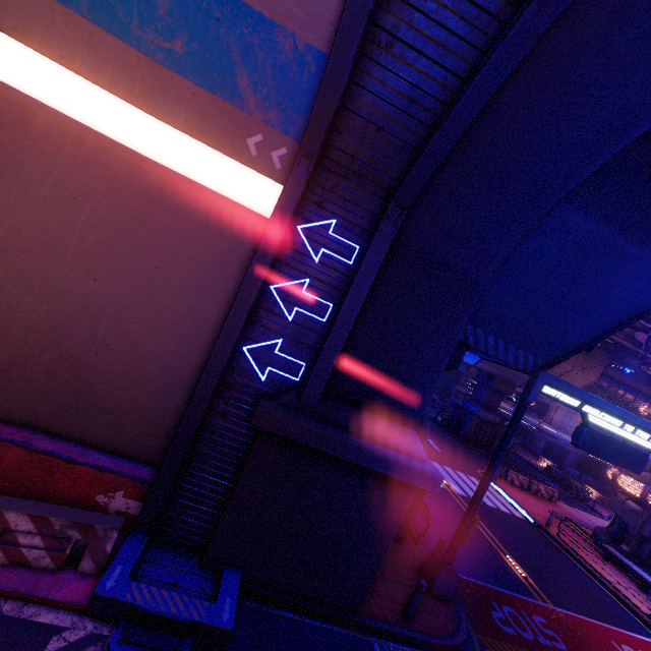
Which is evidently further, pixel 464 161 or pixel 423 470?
pixel 423 470

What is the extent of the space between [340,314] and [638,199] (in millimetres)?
7568

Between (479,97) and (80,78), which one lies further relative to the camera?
(80,78)

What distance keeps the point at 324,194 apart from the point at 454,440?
103 feet

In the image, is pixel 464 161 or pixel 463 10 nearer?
pixel 463 10

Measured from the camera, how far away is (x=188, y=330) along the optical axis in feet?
24.3

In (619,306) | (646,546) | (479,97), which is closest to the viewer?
(479,97)

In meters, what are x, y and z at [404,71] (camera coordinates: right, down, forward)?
(1.27, -4.10, 5.25)

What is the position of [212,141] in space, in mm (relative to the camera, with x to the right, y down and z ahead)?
(-2326, -3766, 6676)

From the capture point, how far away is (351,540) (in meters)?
7.46

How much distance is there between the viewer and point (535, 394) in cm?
952

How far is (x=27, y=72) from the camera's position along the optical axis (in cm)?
636

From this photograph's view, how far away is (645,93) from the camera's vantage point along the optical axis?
15.9ft

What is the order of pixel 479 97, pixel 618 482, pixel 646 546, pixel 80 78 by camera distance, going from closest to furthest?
pixel 479 97 → pixel 80 78 → pixel 646 546 → pixel 618 482

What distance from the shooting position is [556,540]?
18.0 m

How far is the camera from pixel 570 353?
10.5 m

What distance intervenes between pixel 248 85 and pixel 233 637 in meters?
10.5

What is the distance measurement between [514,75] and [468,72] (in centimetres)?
81

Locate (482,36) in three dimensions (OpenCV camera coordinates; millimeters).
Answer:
(2214, -4077, 4586)

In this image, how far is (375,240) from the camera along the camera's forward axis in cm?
697

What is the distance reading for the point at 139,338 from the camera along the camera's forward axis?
7.24 meters

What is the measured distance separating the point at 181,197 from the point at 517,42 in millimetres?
6319

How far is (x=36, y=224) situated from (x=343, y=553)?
9.62 meters
